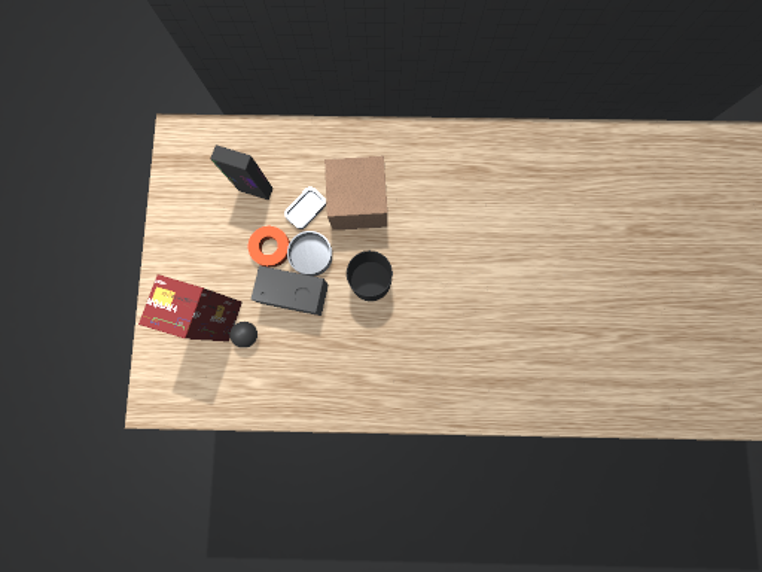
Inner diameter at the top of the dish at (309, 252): 6.8 centimetres
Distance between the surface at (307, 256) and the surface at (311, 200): 10.0 centimetres
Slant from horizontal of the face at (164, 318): 0°
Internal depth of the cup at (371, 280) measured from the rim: 7.3 centimetres
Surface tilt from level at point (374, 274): 0°
